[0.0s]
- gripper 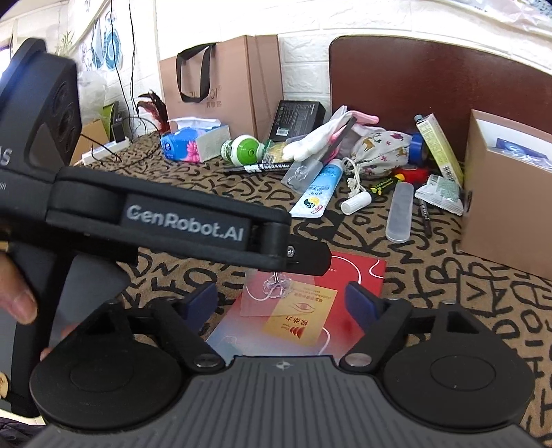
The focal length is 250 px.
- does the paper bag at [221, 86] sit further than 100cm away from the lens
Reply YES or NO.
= NO
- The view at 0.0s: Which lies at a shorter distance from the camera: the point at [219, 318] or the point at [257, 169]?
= point at [219, 318]
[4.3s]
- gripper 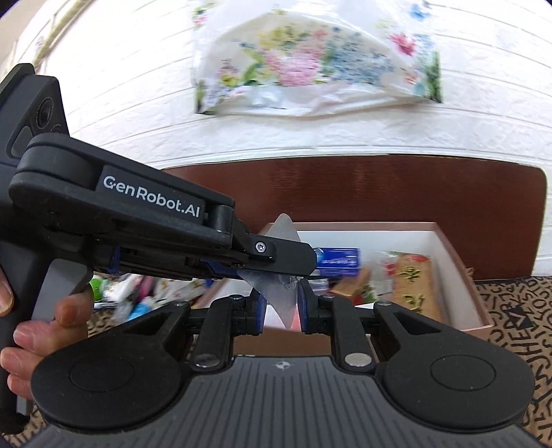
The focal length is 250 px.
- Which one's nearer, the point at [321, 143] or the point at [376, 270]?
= point at [376, 270]
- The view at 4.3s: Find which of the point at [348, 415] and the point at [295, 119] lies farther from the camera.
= point at [295, 119]
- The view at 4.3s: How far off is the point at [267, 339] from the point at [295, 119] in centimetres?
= 37.4
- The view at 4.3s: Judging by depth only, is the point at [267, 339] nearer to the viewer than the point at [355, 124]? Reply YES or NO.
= YES
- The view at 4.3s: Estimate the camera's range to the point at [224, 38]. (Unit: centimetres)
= 35.3
